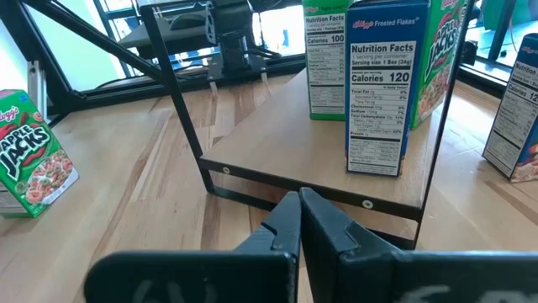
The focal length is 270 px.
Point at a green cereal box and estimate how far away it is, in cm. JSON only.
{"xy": [38, 172], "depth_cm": 29.9}
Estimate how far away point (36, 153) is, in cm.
29.7
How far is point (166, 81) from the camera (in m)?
0.23
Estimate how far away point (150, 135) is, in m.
0.43
